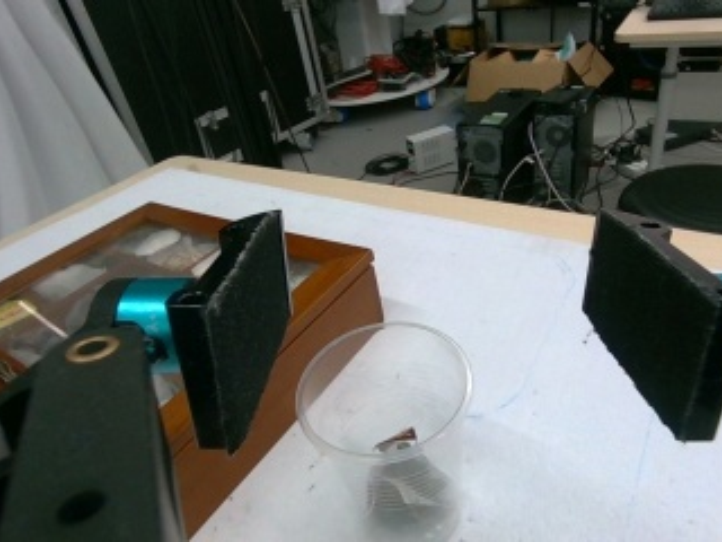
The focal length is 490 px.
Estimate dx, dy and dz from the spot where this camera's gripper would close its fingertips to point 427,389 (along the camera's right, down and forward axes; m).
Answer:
(0.013, 0.048, 0.113)

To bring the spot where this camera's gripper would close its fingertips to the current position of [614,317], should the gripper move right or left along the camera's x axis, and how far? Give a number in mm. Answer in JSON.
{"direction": "right", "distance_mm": 33}

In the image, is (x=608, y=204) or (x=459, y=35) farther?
(x=459, y=35)

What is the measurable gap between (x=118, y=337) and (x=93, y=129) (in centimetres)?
205.9

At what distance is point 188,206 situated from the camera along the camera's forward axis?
0.600 metres

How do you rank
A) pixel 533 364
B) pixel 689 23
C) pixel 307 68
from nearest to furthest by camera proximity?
1. pixel 533 364
2. pixel 689 23
3. pixel 307 68

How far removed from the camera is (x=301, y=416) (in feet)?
0.620

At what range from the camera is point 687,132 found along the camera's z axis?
196.1 centimetres

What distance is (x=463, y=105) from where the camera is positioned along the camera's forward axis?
2.891m

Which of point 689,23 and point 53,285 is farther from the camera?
point 689,23

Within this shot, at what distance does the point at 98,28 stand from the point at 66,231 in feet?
5.119

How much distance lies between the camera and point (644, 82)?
2452 millimetres

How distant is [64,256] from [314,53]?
264.1 cm

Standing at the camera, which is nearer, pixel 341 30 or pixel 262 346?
pixel 262 346

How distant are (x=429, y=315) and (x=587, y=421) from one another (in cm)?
13.3

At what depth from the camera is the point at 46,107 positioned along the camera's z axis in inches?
66.39

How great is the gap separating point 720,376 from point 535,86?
8.318 ft

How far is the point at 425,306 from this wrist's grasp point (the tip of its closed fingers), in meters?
0.263

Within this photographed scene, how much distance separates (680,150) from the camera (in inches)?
76.66

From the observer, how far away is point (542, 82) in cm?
227.5

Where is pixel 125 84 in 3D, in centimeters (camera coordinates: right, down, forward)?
(-88.3, -70.3, 191.3)

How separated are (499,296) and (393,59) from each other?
2884 mm

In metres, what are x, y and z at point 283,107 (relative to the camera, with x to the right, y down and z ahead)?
(-0.401, -0.859, 2.609)

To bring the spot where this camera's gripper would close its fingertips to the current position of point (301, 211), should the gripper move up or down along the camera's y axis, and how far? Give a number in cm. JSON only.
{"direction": "up", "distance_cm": 7.1}

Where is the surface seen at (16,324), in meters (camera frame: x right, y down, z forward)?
(-0.237, 0.037, 0.357)

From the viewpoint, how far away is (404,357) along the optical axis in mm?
223

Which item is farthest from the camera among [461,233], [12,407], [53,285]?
[461,233]
